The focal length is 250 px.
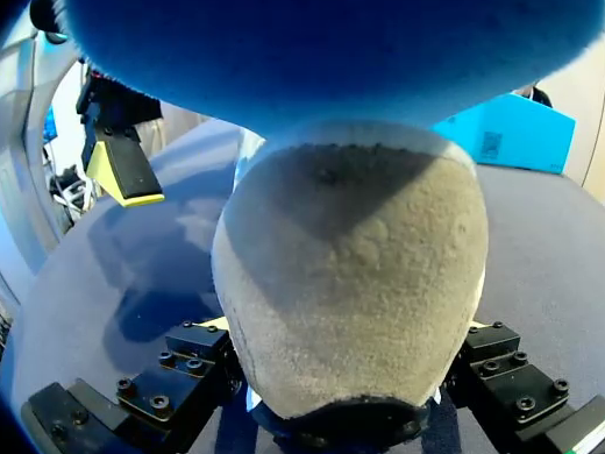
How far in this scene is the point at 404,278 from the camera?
0.050 metres

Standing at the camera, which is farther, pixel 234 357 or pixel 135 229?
pixel 135 229

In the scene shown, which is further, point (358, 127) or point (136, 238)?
point (136, 238)

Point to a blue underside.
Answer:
(328, 16)

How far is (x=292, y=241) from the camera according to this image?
55mm

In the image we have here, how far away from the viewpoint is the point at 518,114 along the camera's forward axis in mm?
263

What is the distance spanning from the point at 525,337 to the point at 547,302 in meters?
0.049

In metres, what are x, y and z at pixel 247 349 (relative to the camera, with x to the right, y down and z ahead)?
(-0.017, 0.035, 0.063)

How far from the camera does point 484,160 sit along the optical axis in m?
0.325

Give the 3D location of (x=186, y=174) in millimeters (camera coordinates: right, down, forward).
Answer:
(-186, -81, 352)

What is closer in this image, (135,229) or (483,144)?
(135,229)

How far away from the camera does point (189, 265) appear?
0.612 feet

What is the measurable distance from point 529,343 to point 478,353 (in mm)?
103

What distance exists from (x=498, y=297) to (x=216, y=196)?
0.298 metres

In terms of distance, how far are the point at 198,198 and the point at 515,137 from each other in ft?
1.692

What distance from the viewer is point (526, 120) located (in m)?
0.265

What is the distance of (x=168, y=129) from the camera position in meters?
1.772

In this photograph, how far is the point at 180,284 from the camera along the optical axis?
6.69 inches
